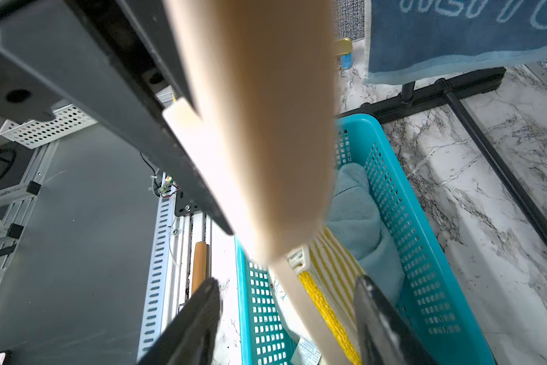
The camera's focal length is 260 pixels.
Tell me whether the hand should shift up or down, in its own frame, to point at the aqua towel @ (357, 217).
You'd move down.

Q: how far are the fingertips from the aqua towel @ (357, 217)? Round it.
Something like 0.34 m.

